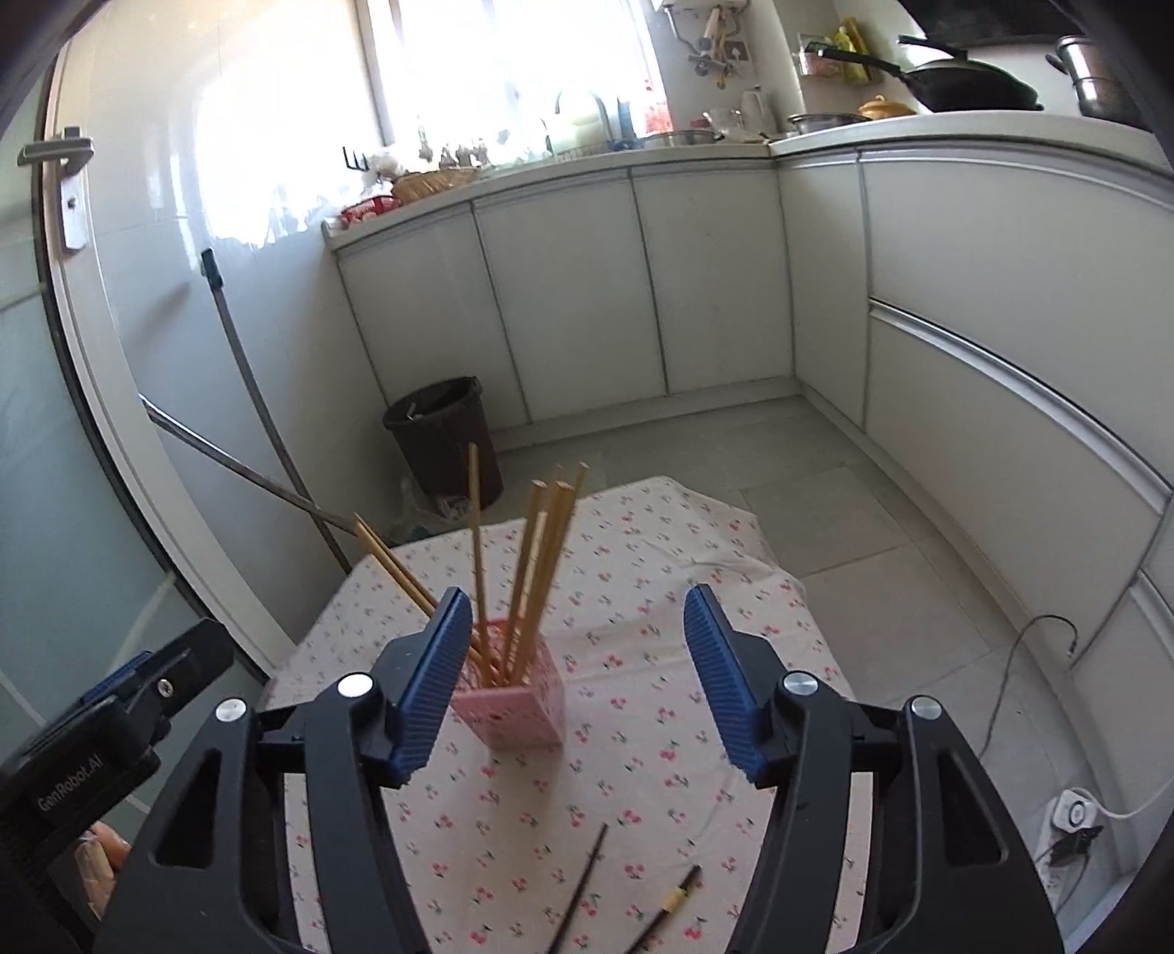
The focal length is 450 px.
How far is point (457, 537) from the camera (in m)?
0.602
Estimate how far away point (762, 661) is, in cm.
8.3
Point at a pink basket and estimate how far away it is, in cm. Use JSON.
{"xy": [507, 717], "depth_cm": 30.4}
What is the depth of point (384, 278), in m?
1.026
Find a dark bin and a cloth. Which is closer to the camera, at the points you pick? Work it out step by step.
Dark bin: at (434, 425), depth ≈ 96.2 cm
Cloth: at (495, 833), depth ≈ 27.2 cm
Comparison: 27.2 < 96.2
Closer to the camera: cloth
